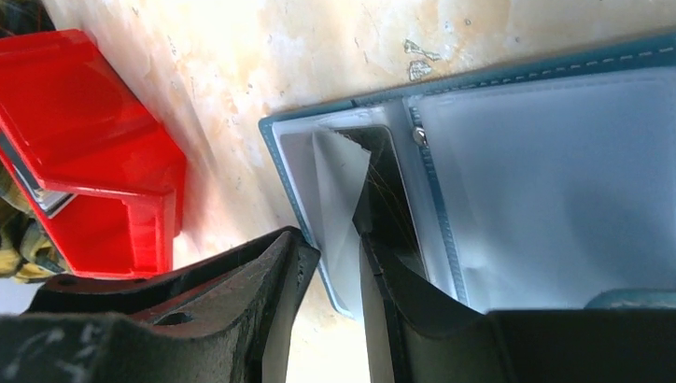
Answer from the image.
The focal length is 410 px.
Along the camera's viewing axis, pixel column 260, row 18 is 16 cm out.
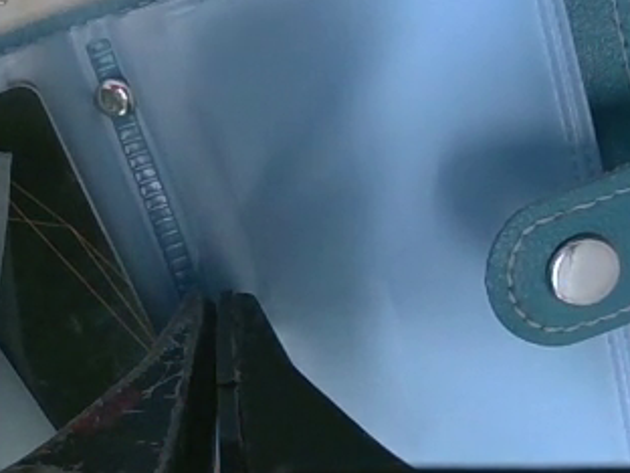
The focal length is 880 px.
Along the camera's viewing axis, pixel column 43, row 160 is 14 cm out.
